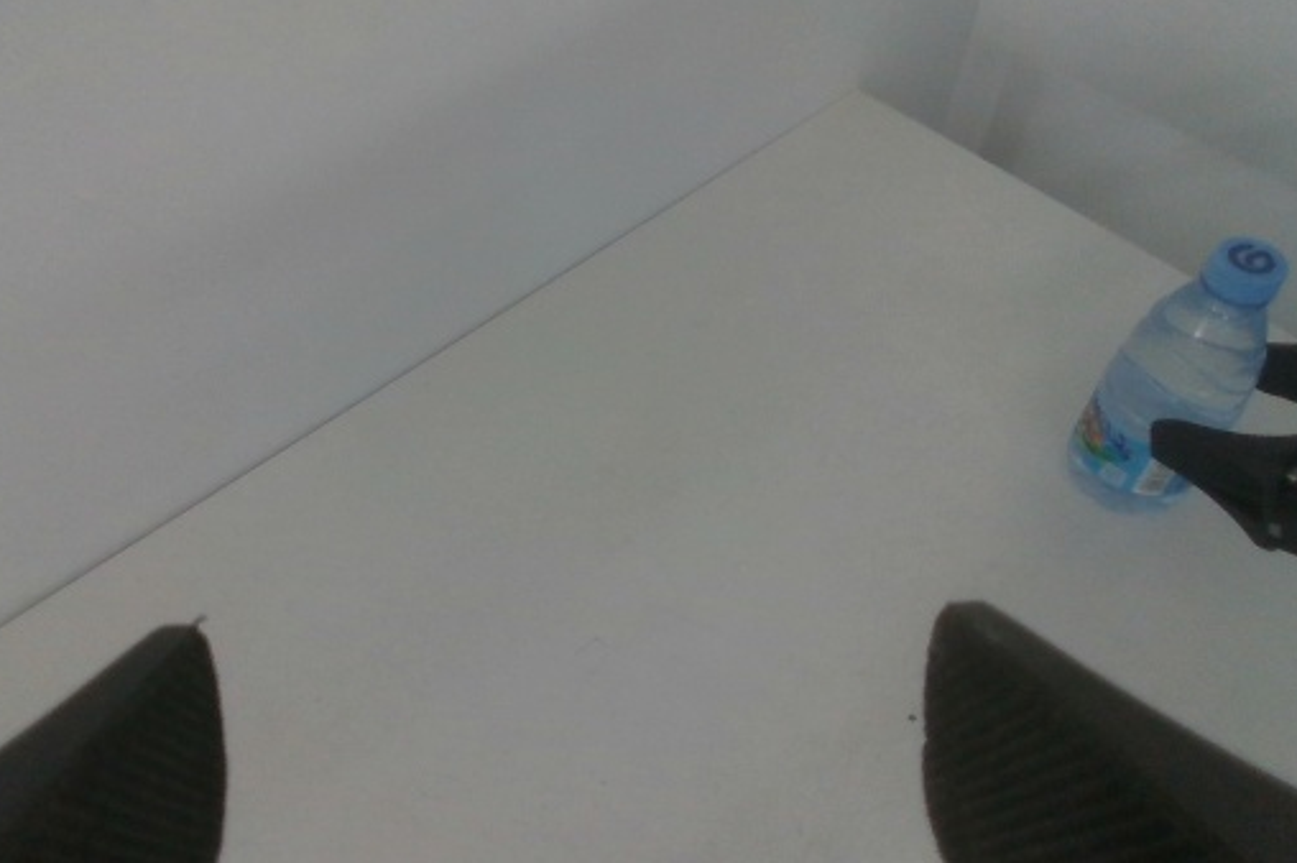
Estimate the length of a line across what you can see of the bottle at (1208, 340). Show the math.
Actual span ~ 15.2 cm
Opposite edges: (1098, 496), (1274, 249)
Span in pixels = sqrt((1274 - 1098)**2 + (496 - 249)**2) = 303 px
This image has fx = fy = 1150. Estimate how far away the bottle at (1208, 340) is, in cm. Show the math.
Distance from the camera = focal length * actual span / span in pixels = 1150 * 15.2 / 303 = 57.7 cm
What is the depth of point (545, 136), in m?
0.671
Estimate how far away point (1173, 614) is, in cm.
58.1
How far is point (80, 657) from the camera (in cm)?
61.3
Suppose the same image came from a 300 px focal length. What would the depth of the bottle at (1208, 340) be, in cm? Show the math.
Distance from the camera = focal length * actual span / span in pixels = 300 * 15.2 / 303 = 15.0 cm
